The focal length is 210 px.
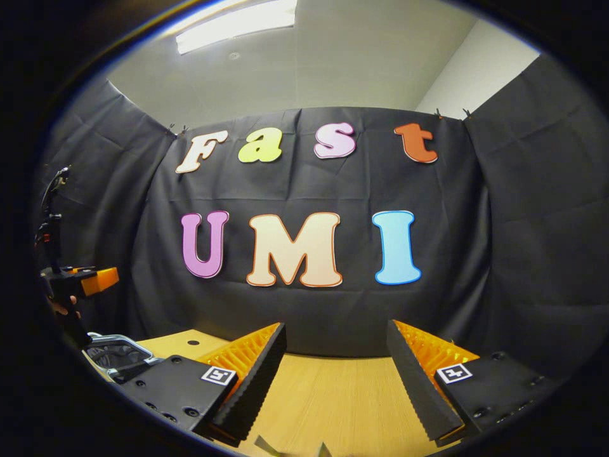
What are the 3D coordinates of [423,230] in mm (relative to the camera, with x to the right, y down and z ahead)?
(452, 5, 682)

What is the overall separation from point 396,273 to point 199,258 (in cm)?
79.0

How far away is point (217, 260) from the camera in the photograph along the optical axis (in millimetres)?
748

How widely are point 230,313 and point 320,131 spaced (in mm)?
984

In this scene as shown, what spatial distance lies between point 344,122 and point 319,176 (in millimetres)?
376

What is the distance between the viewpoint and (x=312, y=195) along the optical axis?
790mm

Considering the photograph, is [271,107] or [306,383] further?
[271,107]

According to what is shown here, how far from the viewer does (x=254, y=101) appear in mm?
1927

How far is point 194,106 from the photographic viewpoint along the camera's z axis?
191.3 cm

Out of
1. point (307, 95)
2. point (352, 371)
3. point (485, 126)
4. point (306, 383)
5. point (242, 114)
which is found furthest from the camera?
point (242, 114)

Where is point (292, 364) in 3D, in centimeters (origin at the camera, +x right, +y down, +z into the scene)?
(-6.9, 54.2, 57.6)

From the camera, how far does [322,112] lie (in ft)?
3.006

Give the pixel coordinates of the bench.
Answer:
[338,393]

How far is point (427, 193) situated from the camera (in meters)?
0.715

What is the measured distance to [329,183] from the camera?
79.5 centimetres

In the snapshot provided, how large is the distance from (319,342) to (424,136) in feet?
3.738

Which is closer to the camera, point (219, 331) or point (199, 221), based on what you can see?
point (219, 331)

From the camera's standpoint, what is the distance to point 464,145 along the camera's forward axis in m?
0.725
